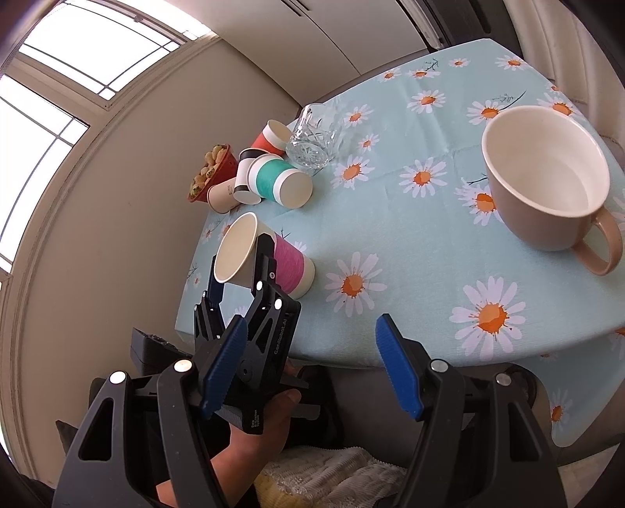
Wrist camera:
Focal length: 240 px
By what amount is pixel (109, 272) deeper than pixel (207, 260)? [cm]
7.8 cm
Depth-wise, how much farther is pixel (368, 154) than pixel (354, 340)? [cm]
8.9 cm
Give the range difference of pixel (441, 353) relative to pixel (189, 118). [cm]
-71.7 cm
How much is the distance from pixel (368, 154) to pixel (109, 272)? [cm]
81.1 cm
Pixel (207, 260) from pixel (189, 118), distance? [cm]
81.5 cm
